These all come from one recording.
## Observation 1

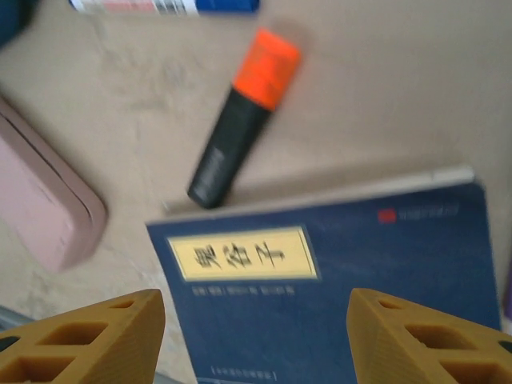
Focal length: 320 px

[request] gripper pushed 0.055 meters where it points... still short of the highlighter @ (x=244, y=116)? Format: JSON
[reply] {"estimate": true}
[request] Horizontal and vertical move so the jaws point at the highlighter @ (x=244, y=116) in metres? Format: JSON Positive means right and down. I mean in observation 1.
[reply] {"right_m": -0.007, "down_m": -0.031}
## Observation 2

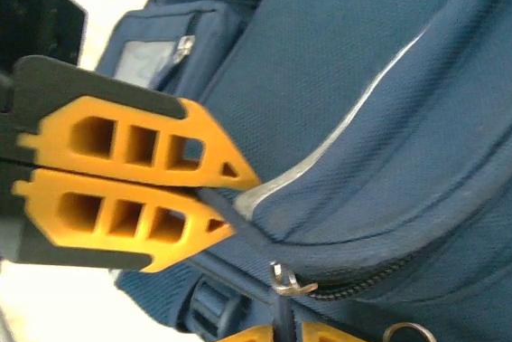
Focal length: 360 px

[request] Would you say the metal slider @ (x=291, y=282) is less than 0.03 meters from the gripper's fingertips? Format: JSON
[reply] {"estimate": true}
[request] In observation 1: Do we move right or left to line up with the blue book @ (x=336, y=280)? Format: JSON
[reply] {"estimate": "right"}
